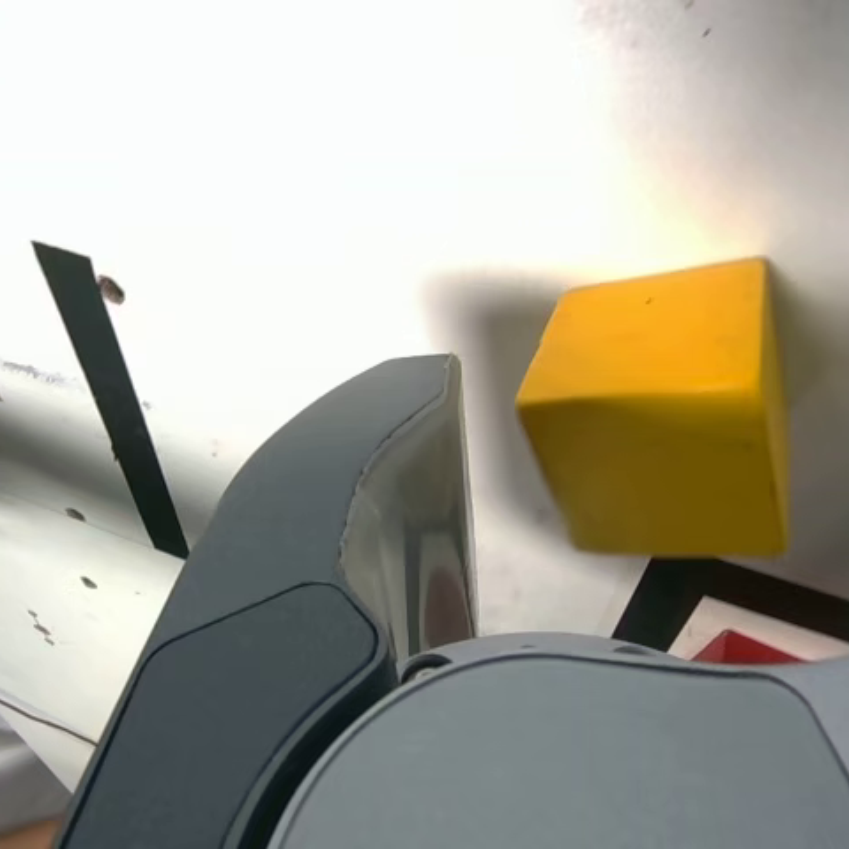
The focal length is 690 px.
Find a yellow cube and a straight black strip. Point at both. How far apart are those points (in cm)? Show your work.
Yellow cube: at (648, 398), depth: about 10.9 cm
Straight black strip: at (71, 278), depth: about 20.0 cm
Gap across the image: about 14.7 cm
Depth gap = 20.0 - 10.9 = 9.1 cm
Total distance = sqrt(gap across the image^2 + depth gap^2) = sqrt(14.7^2 + 9.1^2) = 17.3 cm
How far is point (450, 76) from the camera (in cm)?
12.7
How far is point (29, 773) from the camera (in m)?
0.983
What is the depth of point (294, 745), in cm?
6.0
